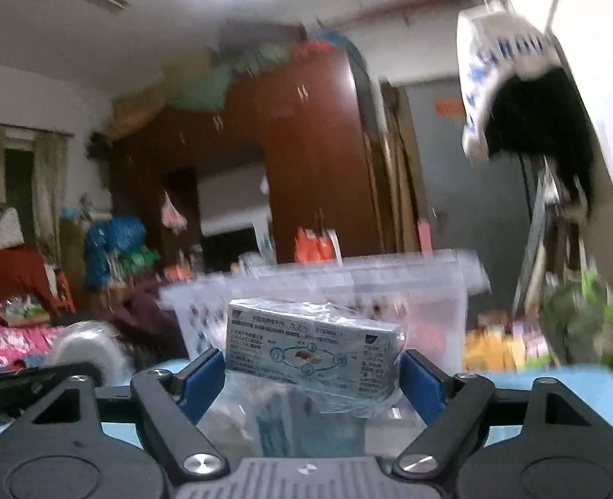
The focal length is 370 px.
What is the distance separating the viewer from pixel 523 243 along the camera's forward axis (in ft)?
7.72

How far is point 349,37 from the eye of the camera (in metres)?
3.02

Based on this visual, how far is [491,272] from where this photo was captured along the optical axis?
2.44 meters

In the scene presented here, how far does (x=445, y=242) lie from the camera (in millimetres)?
2583

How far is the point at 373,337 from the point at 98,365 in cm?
15.0

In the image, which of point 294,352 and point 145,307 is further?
point 145,307

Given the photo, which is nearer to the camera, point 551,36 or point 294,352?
point 294,352

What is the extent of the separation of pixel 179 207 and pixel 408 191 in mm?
2150

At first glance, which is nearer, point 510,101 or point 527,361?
point 527,361

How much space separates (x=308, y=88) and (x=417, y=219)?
129.8cm

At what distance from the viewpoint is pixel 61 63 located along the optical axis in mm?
3015

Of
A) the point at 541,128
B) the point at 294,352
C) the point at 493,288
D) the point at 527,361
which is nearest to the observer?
the point at 294,352

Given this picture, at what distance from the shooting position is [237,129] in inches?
113.46

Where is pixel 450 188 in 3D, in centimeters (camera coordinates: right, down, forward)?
(106.1, -46.2, 254.8)

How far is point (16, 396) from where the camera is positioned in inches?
4.70

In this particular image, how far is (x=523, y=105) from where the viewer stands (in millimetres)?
1029

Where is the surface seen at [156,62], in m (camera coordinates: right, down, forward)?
(-1.665, -2.092, 3.465)

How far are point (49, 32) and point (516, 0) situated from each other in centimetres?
384.0

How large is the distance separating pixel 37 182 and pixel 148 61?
5.867ft

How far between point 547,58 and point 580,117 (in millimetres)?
280

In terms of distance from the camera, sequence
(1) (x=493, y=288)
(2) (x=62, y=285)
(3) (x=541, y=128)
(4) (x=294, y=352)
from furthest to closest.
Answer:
(2) (x=62, y=285)
(1) (x=493, y=288)
(3) (x=541, y=128)
(4) (x=294, y=352)

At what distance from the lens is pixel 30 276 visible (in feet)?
8.60

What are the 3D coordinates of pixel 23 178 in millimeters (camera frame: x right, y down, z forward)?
(-2986, -796, 2988)
